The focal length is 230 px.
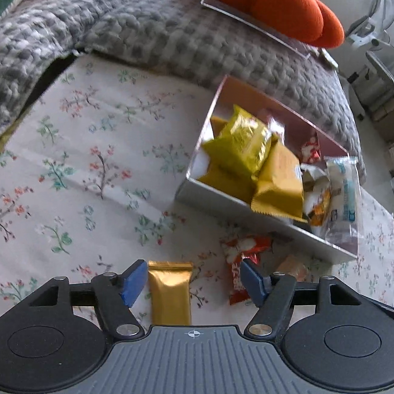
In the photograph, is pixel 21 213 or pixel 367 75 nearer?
pixel 21 213

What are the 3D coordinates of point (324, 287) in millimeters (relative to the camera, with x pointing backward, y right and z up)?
(-77, 53, -37)

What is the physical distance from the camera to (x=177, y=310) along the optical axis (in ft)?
0.608

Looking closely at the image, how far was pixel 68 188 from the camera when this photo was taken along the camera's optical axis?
7.88 inches

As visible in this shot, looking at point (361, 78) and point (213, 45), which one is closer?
point (213, 45)

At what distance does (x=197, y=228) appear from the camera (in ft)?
0.771

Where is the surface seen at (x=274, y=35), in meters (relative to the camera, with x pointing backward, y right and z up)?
(-0.345, 0.153, 0.323)

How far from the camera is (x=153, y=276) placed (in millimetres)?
192

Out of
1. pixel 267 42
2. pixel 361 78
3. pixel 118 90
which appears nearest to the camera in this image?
pixel 118 90

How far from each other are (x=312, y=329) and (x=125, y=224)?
0.187 m

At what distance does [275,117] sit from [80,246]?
0.311m

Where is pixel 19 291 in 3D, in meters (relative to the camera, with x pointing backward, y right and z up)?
(-0.145, -0.161, -0.083)

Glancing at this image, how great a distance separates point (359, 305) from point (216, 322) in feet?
0.557

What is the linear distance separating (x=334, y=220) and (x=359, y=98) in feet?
7.341

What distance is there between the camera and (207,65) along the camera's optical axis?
29.9cm

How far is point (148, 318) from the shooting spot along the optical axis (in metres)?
0.182

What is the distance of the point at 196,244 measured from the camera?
0.747 ft

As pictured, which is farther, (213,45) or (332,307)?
(213,45)

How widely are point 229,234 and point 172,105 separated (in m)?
0.184

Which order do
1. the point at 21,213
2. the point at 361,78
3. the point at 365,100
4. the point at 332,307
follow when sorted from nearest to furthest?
the point at 332,307
the point at 21,213
the point at 361,78
the point at 365,100

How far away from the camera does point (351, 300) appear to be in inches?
2.65

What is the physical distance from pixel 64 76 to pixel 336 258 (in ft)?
1.459

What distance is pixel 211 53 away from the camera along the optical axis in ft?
0.948
